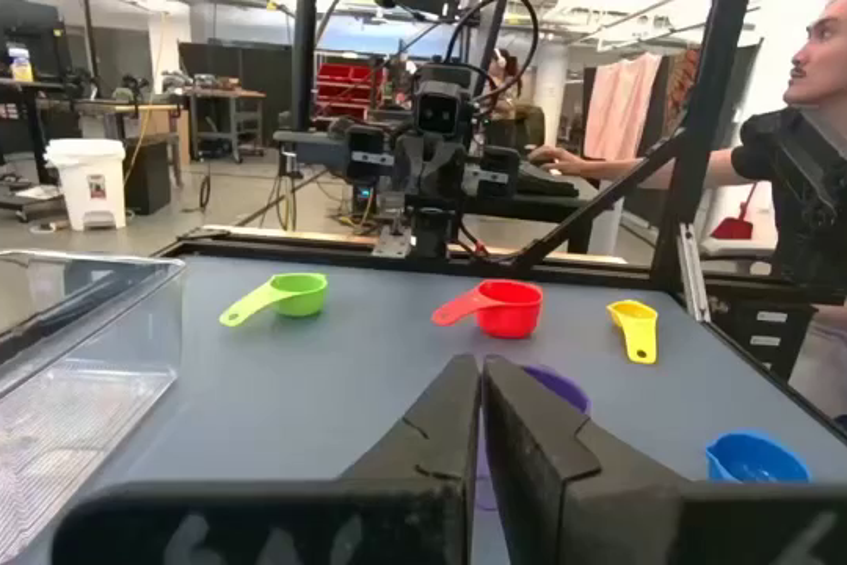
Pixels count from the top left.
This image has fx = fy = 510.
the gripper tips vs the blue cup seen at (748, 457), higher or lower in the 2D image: Higher
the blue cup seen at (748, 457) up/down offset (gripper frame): Down 184 mm
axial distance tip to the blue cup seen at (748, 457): 205 mm
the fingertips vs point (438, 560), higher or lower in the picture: Higher
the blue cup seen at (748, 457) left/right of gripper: Right
